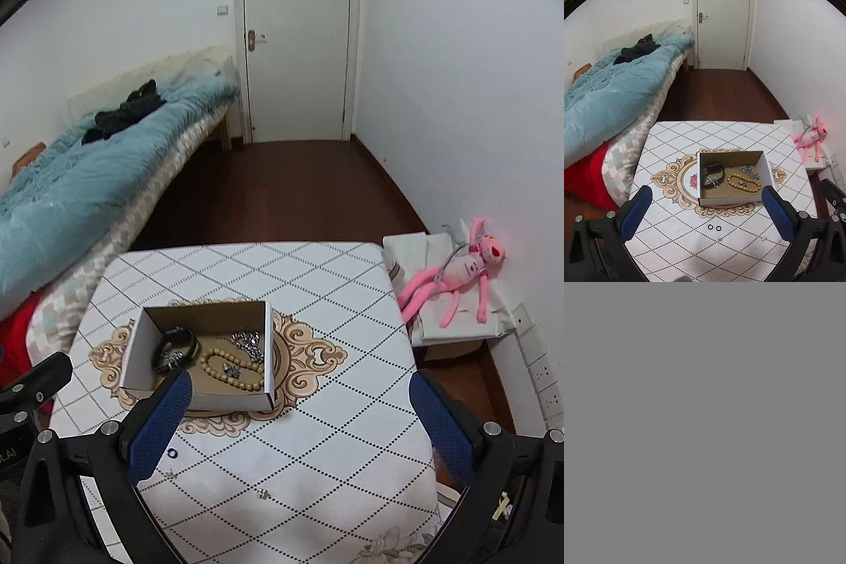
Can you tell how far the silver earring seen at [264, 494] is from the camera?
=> About 23.4 cm.
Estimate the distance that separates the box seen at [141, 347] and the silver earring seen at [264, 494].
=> About 24.1 cm.
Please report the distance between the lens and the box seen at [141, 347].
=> About 31.8 cm.
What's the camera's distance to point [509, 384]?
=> About 56.2 cm.
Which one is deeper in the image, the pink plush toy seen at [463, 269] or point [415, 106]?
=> Point [415, 106].
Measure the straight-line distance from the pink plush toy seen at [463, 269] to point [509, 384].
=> About 41.0 cm.
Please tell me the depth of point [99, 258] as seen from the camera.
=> About 52.5 cm.
